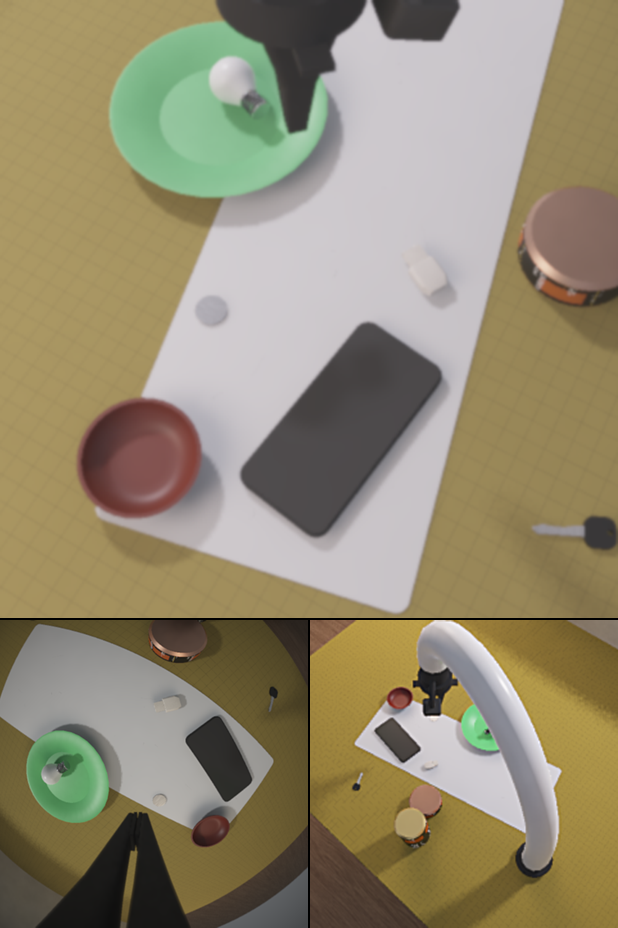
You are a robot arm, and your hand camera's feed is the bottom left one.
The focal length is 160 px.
Q1. How far does the arm still need to advance before the fingertips are even with the bulb? Use a full sentence.
A1. Looking down the gripper's axis, the fingertips are behind the bulb by 12.2 cm.

Q2. How far should the fingers shift up or down, in the wrist frame, to be in line with the can @ (177, 639)? Use a full sentence.
A2. In gripper coordinates, the vertical delta from the gripper's pointing axis to the can @ (177, 639) is 18.1 cm up.

Q3. The bulb on the left side of the tool?
A3. yep

